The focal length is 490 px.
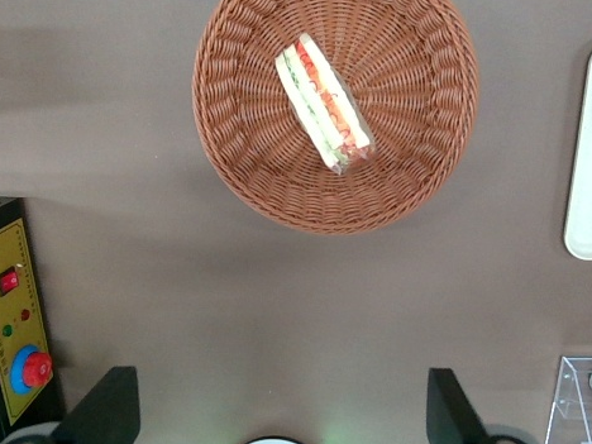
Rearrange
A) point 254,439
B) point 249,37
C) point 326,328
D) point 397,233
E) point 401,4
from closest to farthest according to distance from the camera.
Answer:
point 401,4 < point 249,37 < point 397,233 < point 326,328 < point 254,439

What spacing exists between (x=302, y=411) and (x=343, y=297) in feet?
0.624

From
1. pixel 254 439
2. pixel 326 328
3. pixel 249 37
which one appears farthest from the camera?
pixel 254 439

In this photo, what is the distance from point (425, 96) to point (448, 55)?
54mm

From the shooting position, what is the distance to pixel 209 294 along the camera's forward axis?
64.6 centimetres

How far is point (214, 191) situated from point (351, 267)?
19.4 cm

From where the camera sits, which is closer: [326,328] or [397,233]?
[397,233]

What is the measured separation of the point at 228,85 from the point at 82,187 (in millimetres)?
226

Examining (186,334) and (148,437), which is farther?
(148,437)

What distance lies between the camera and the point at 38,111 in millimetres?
581

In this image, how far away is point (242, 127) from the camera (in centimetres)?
55.8

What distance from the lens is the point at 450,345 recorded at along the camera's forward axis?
25.53 inches

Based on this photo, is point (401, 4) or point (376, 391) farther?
point (376, 391)

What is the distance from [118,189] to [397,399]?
0.466 metres

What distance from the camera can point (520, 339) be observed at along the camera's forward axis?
639mm

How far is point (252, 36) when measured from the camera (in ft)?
1.720

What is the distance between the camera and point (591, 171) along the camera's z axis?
558 mm

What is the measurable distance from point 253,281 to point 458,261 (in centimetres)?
26.2

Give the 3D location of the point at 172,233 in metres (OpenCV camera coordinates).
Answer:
(-0.153, 0.014, 0.621)

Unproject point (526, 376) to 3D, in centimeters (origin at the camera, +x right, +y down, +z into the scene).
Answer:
(31.7, 21.2, 65.7)

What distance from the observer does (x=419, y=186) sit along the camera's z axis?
531 mm

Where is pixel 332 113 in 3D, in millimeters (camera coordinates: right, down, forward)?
(34, -102, 457)

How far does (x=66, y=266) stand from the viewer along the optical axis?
0.645m
